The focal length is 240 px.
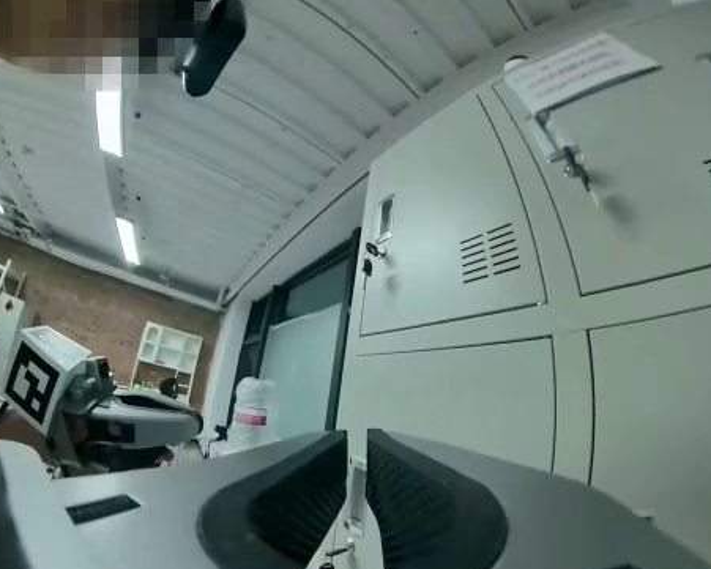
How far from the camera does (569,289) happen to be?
17.4cm

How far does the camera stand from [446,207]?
1.093ft

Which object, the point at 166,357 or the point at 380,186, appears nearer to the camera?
the point at 380,186

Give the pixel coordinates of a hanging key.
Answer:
(325, 561)

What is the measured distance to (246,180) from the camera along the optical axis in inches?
77.22

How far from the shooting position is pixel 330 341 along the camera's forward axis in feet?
5.94

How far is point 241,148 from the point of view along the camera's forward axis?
5.494 feet

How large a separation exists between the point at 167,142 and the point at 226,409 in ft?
11.25

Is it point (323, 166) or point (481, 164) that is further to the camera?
point (323, 166)

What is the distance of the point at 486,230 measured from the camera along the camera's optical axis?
0.881ft

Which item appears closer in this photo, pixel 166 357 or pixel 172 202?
pixel 172 202

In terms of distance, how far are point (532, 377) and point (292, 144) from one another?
195.1 centimetres

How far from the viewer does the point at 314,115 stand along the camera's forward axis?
1.44 meters

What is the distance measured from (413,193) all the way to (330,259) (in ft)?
6.39

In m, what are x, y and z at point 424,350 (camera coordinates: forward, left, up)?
(0.273, -0.084, -0.079)

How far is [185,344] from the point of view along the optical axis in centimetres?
360.0

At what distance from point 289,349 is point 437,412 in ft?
7.52

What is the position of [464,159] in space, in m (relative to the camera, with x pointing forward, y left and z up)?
(0.340, -0.167, 0.197)
